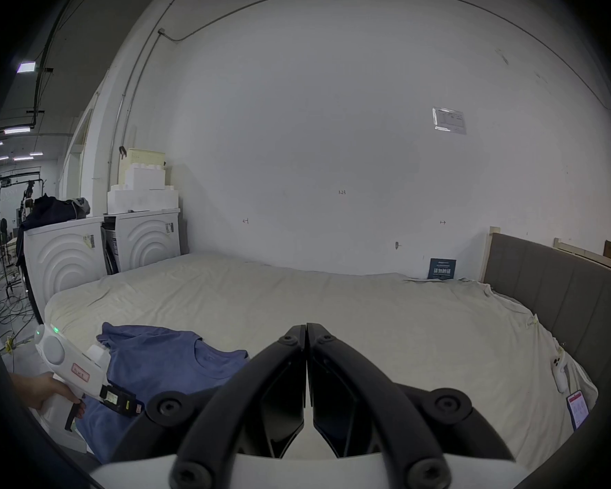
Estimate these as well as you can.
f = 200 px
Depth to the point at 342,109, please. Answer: 97.5 centimeters
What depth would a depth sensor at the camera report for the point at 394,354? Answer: 42.5 centimeters
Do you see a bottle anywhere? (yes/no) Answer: no
